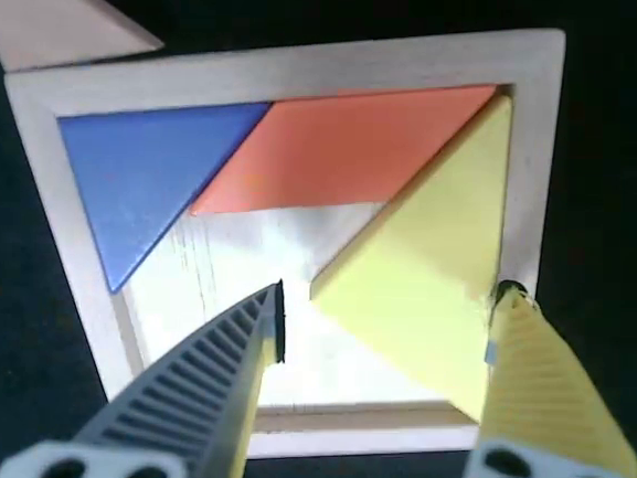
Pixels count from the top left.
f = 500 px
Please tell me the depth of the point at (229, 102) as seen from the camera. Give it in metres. 0.105
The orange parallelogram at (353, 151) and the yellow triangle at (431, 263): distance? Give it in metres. 0.036
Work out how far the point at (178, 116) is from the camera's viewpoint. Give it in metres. 0.109
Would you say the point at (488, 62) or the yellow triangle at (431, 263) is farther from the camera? yellow triangle at (431, 263)
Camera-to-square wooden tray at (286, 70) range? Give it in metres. 0.102
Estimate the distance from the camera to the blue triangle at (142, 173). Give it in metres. 0.115
